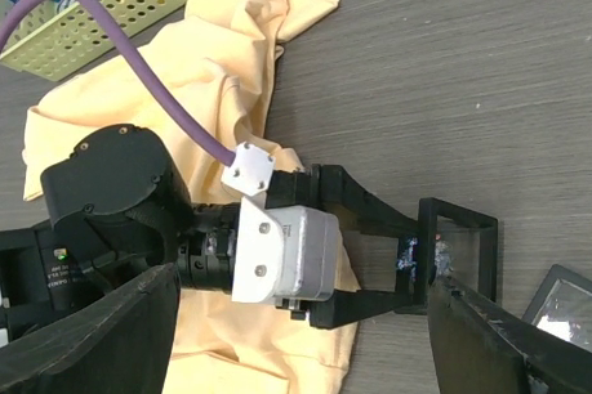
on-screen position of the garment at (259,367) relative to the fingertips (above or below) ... below
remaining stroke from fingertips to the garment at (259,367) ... 4 in
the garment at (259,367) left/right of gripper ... left
